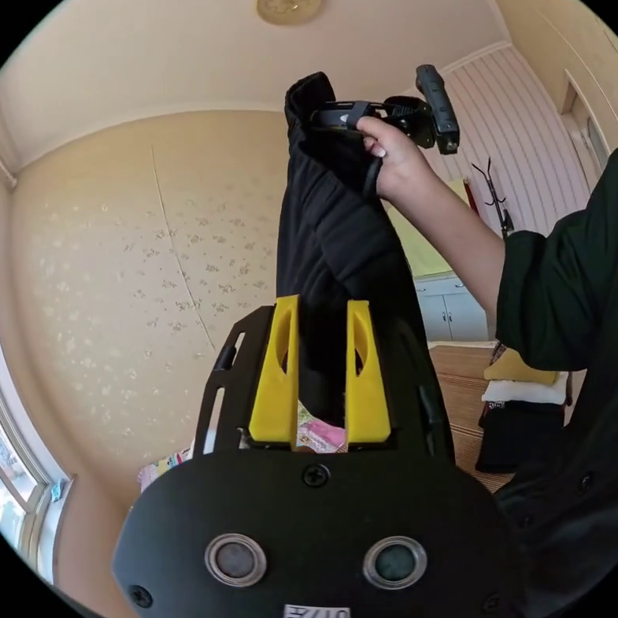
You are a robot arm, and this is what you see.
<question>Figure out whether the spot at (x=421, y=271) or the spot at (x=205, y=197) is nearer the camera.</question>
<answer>The spot at (x=205, y=197), by the look of it.</answer>
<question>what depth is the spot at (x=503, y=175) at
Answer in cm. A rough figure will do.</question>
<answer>The depth is 155 cm.</answer>
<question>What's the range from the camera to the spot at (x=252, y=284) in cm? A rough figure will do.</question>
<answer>About 189 cm.</answer>
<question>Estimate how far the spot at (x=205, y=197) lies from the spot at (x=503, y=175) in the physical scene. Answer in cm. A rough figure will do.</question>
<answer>I'd say 307 cm.</answer>
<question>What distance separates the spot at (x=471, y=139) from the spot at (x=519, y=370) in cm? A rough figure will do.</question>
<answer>The distance is about 269 cm.</answer>
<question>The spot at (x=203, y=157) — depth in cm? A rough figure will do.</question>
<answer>I'd say 164 cm.</answer>
